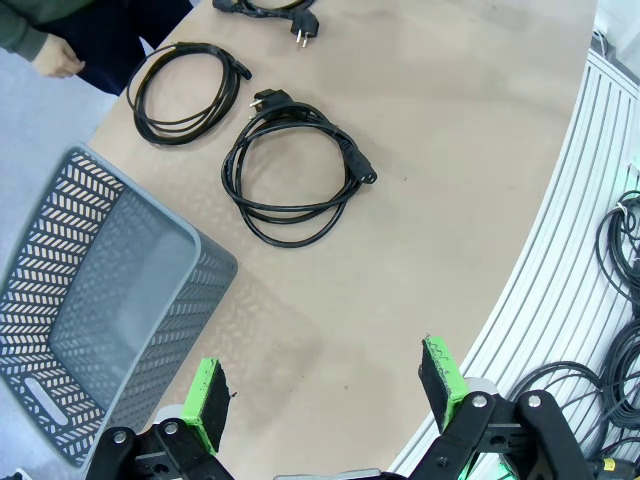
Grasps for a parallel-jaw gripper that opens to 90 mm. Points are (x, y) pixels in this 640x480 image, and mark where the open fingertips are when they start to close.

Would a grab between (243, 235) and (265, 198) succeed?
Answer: No

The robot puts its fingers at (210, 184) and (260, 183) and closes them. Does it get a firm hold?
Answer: Yes

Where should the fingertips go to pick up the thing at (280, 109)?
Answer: [[307, 145], [336, 121]]

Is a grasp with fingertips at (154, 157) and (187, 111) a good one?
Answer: Yes

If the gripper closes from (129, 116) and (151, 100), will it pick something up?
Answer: Yes

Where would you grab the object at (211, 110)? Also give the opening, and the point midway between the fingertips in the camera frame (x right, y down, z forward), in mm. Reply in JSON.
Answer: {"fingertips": [[133, 134], [157, 114]], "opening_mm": 44, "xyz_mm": [-233, -170, 445]}

